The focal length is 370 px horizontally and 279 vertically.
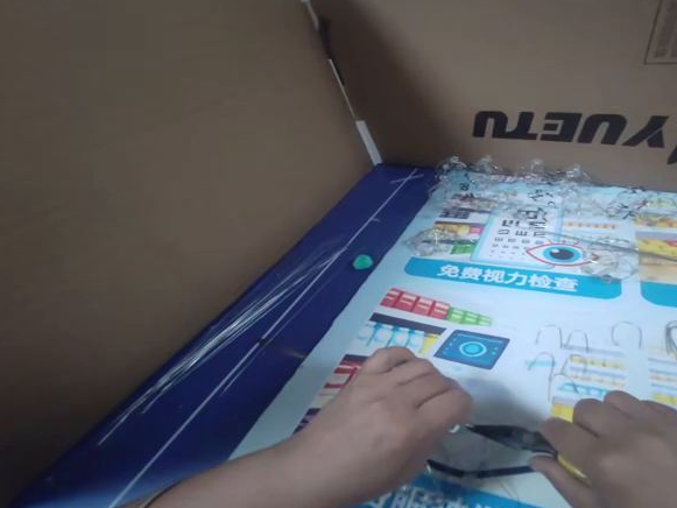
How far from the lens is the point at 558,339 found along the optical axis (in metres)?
0.305

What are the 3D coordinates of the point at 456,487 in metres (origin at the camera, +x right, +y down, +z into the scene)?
(0.082, 0.215, 0.251)

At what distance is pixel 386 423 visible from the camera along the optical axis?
212mm

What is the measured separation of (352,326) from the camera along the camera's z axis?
0.410 metres

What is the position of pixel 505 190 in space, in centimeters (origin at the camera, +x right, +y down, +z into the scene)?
(24.9, -13.0, 51.2)

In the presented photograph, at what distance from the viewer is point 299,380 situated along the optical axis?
1.224 feet

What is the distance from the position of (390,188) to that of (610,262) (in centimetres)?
40.6

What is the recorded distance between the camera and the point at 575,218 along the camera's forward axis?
0.434 m

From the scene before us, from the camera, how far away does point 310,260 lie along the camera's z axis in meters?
0.539

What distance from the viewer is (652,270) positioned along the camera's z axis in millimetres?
325

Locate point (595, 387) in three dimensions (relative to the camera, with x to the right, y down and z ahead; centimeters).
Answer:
(20.8, 15.0, 26.3)

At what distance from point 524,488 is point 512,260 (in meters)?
0.282

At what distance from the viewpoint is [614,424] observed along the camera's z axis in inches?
6.86

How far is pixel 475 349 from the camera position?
1.089 feet

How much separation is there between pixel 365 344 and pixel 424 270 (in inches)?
5.28

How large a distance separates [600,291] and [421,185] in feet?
1.297

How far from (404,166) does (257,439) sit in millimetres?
604

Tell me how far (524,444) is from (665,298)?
24.3 centimetres
